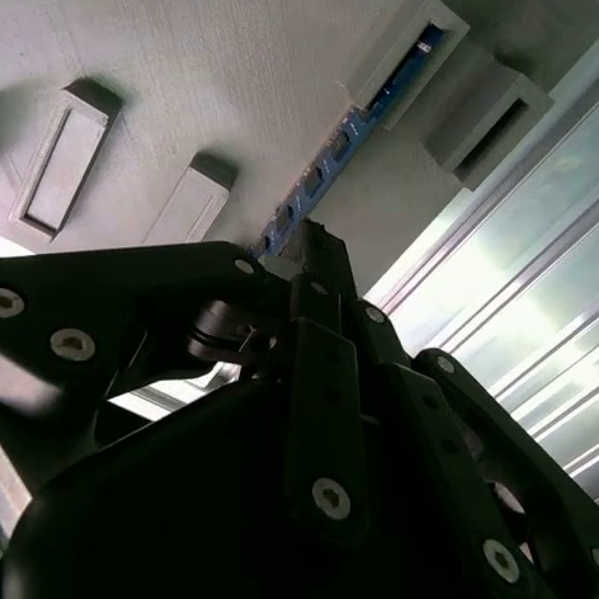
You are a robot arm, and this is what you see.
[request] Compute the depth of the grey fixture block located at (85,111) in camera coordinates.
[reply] 0.165 metres
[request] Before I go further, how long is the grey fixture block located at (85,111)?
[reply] 0.059 metres
